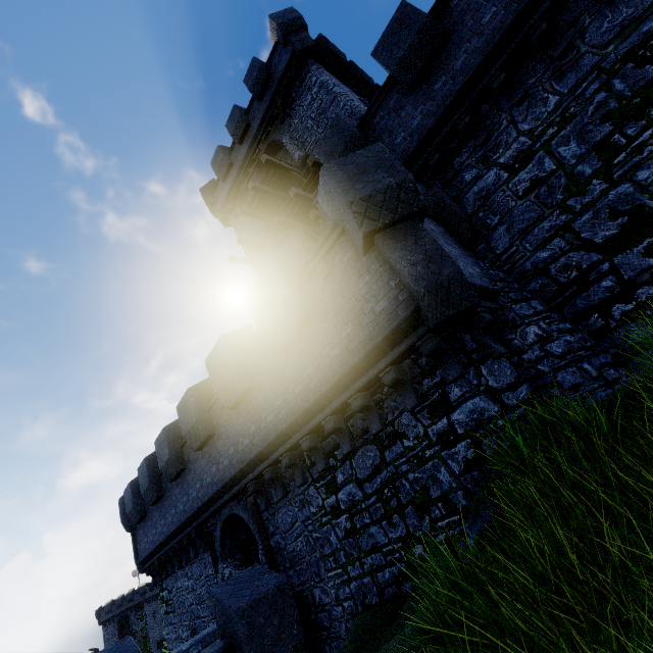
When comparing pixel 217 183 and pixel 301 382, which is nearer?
pixel 301 382

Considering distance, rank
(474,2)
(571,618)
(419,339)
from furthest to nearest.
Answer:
(474,2) → (419,339) → (571,618)

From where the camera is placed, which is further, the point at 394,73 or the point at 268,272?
the point at 394,73

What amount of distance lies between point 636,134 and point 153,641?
10678 centimetres

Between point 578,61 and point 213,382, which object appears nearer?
point 578,61

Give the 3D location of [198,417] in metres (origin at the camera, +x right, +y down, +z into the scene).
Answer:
(-4.22, 3.01, 10.77)

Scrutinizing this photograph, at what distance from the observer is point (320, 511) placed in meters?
7.85

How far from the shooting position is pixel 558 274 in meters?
6.86

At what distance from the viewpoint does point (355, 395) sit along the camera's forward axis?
665 cm

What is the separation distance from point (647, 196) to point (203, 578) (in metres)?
17.0

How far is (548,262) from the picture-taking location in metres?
7.00

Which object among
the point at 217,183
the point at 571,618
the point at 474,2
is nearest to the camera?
the point at 571,618

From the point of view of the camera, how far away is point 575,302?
21.8ft

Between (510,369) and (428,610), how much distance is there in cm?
378

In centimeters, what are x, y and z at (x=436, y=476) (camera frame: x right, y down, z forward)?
(194, 266, 578)

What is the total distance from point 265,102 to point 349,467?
1844cm

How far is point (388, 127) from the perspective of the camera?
30.9 feet

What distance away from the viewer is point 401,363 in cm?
632

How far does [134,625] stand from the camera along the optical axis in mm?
71938

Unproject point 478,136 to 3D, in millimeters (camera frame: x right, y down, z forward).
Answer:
(3693, -4637, 7957)

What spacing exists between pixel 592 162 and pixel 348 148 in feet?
20.1

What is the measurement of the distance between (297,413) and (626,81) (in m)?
9.35

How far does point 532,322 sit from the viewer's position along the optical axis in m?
6.39
